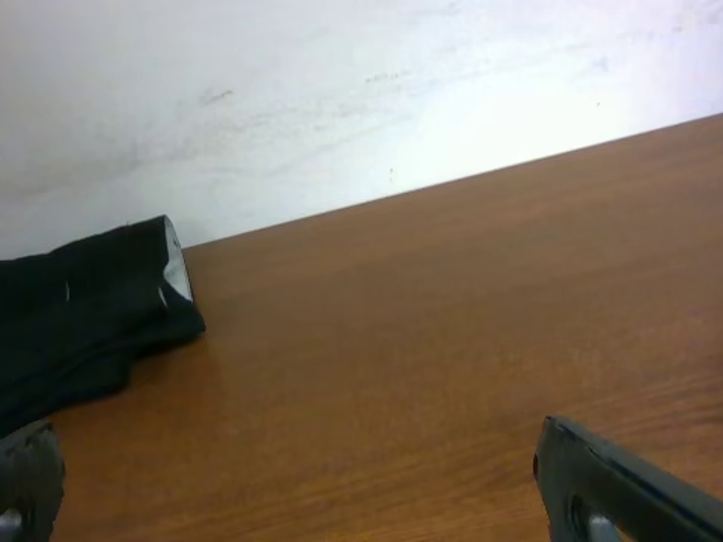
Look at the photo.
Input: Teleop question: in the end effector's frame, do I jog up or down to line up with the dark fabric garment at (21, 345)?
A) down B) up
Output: A
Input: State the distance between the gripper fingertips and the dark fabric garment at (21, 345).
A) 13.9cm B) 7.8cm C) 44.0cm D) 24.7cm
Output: C
